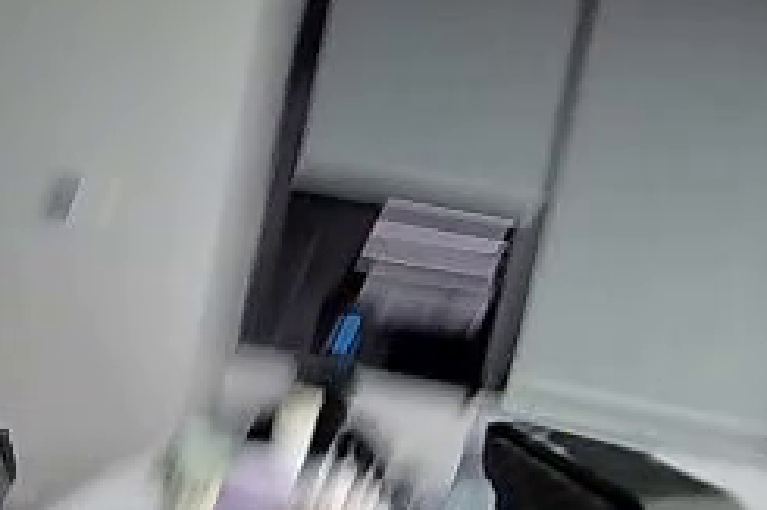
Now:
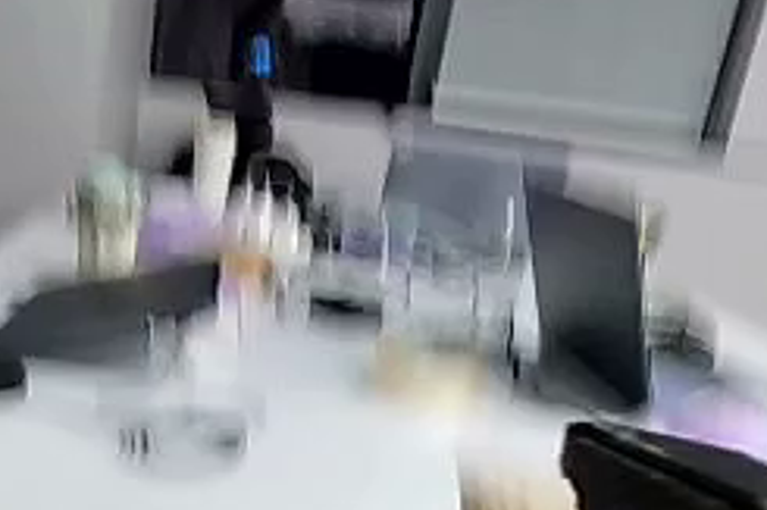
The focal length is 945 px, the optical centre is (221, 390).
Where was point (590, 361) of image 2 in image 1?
out of view
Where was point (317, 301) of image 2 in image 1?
out of view
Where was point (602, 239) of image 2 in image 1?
out of view
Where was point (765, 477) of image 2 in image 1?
on the gripper
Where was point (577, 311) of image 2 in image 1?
out of view
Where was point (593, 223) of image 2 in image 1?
out of view
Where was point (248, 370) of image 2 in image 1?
out of view
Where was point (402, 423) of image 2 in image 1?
out of view
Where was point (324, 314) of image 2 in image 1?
out of view
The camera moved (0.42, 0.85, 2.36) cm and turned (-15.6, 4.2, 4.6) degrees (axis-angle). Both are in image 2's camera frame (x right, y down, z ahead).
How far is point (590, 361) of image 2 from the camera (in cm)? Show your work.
Same point in image 1: out of view, so can't triangulate
Depth ~ 104.6 cm
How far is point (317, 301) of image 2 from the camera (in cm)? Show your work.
Same point in image 1: out of view, so can't triangulate
Depth ~ 123.4 cm
